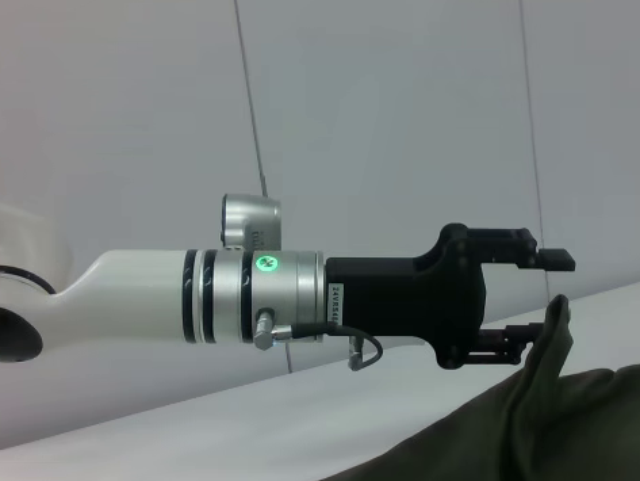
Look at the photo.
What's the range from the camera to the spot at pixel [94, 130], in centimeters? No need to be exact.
86 cm
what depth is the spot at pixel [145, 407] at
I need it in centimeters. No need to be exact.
89 cm
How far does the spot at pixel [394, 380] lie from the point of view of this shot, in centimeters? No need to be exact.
84 cm
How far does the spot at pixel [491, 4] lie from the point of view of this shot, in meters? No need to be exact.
1.06 m
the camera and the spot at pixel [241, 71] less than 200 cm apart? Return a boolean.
true
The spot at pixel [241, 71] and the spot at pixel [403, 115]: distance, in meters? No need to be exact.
0.21 m
